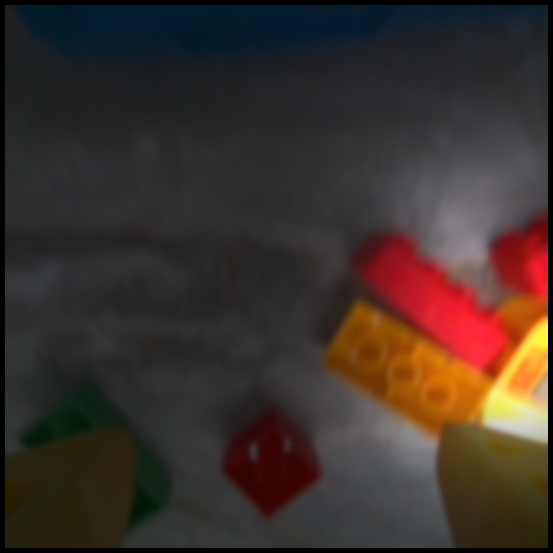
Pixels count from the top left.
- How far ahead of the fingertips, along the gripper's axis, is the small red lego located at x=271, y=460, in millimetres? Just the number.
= 79
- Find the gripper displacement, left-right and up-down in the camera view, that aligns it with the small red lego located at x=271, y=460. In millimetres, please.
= 4 to the left, 87 down
